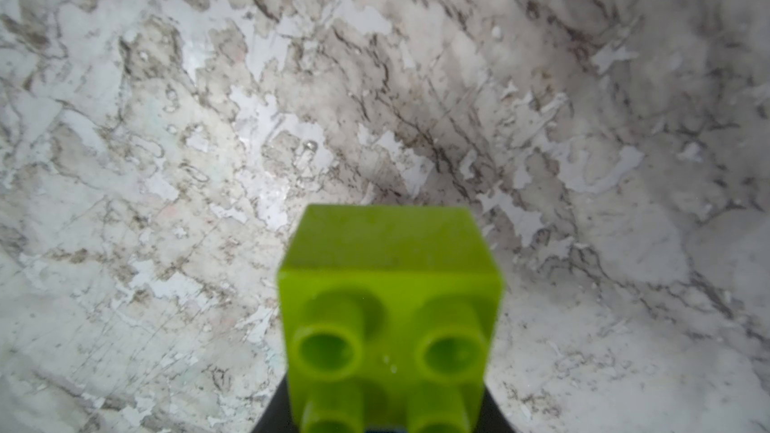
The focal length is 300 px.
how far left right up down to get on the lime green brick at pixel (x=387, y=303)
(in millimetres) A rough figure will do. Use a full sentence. To aim the arm at the lime green brick at pixel (x=387, y=303), jog it 2 millimetres to the right and 44 millimetres up.
